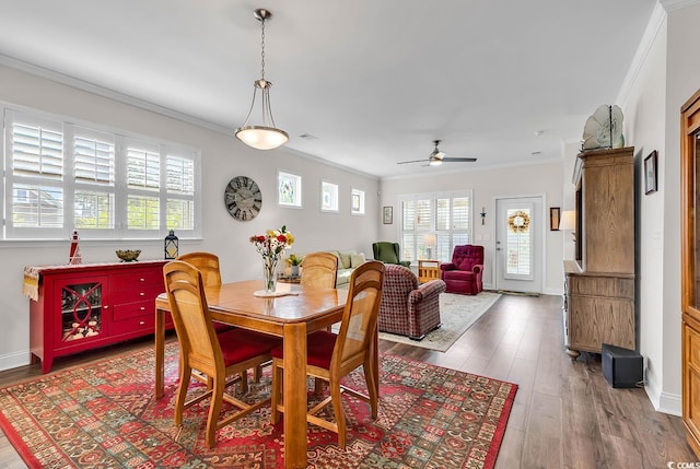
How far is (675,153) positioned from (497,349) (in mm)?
2295

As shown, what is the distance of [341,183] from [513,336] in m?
4.80

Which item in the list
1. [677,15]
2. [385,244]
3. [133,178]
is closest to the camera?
[677,15]

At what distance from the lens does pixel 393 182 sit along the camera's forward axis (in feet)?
28.9

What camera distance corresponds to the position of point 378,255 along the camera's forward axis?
8.27 meters

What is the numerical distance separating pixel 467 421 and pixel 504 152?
539cm

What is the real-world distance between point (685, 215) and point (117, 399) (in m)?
3.89

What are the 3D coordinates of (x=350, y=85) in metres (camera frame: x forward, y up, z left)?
(3.51, 1.58, -0.01)

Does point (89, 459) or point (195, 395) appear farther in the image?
point (195, 395)

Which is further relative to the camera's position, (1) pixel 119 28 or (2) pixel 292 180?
(2) pixel 292 180

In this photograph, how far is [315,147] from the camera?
5945mm

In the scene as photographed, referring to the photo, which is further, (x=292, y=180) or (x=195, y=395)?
(x=292, y=180)

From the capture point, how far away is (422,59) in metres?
2.98

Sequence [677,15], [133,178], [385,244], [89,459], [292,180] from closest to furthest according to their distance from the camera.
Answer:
1. [89,459]
2. [677,15]
3. [133,178]
4. [292,180]
5. [385,244]

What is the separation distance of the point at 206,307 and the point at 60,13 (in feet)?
7.89

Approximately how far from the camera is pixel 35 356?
316 centimetres

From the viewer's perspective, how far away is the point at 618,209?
2984 millimetres

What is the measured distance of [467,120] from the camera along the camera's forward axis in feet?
15.0

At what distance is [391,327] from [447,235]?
4.45 m

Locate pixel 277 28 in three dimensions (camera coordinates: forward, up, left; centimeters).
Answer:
(253, 157, 56)

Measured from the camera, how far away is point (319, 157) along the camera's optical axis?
671 cm

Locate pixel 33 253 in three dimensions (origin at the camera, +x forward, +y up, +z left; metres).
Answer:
(3.17, -0.18, 3.03)

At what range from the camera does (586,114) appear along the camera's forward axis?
4.26m
